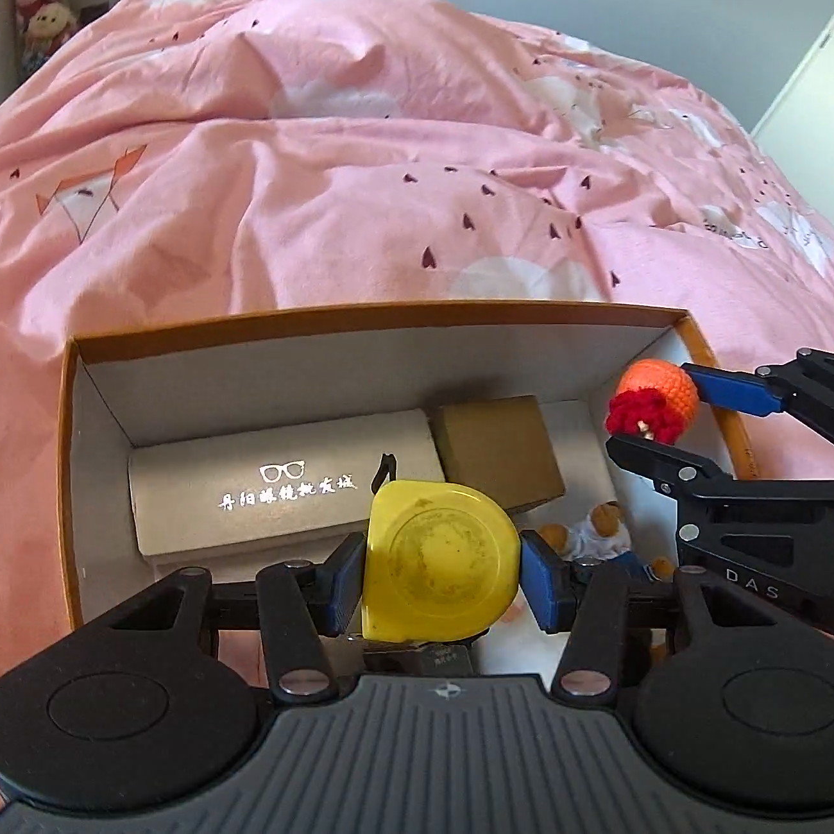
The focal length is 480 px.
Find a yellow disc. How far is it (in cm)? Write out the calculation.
Pixel: (442, 548)
Edge pixels: (436, 640), (447, 484)
Size in pixels = sqrt((447 - 436)^2 + (640 - 484)^2) = 156 px
Actual size ≈ 4.5 cm
Distance from the camera = focal length * actual size / size in pixels = 480 * 4.5 / 156 = 13.8 cm
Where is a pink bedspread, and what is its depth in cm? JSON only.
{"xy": [196, 160], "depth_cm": 29.3}
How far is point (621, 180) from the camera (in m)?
0.430
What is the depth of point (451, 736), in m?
0.051
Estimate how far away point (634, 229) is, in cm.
37.1
